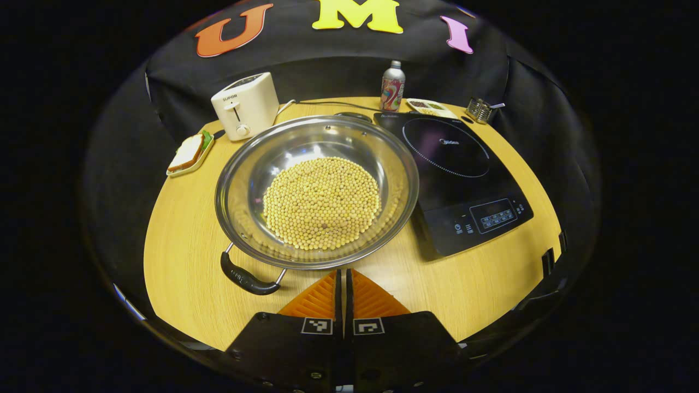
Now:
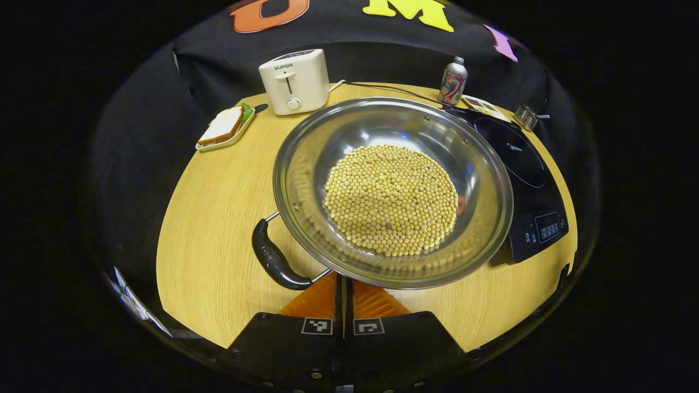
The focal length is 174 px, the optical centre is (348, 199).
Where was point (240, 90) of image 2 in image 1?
[204, 115]
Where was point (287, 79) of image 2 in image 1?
[234, 109]
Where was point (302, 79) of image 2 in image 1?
[246, 107]
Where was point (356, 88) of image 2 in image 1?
[303, 107]
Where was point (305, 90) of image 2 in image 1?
[251, 117]
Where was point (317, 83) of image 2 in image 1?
[261, 109]
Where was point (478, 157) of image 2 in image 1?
[394, 160]
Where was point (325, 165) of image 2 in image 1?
[261, 184]
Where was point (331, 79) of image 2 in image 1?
[280, 101]
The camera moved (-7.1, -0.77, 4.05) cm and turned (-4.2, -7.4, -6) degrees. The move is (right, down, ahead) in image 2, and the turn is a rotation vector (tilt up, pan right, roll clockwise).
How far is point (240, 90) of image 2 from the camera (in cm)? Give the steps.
Match in image 1: (204, 115)
Lens distortion: too large to triangulate
Estimated depth ~ 42.9 cm
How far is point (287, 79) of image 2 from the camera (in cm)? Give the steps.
Match in image 1: (234, 109)
Lens distortion: too large to triangulate
Estimated depth ~ 24.1 cm
